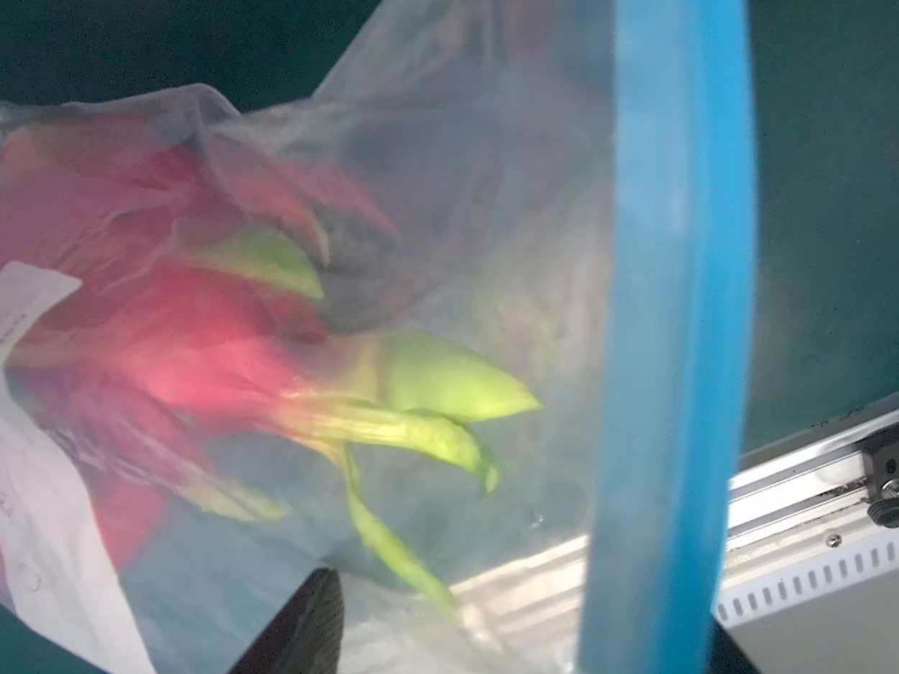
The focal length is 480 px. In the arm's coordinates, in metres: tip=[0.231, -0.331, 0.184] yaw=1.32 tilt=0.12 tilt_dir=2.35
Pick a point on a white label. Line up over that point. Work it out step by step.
White label: at (18, 472)
Spot straight below the gripper: (467, 272)
Error right in the image ≈ -0.149 m
Error up in the image ≈ -0.025 m
Image right, in the arm's axes = (cos(yaw), sin(yaw)) = (cos(1.32), sin(1.32)) = (0.248, 0.969)
Image up, in the arm's axes = (-sin(yaw), cos(yaw)) = (-0.969, 0.248)
Move = error right * image right + error up * image up = -0.149 * (0.248, 0.969) + (-0.025) * (-0.969, 0.248) = (-0.013, -0.151) m
Goal = tip + move = (0.231, -0.331) + (-0.013, -0.151) = (0.218, -0.482) m
Length of the move = sqrt((-0.013)^2 + (-0.151)^2) = 0.152 m
Lined up to begin with (within 0.02 m)? 0.152 >= 0.02, so no
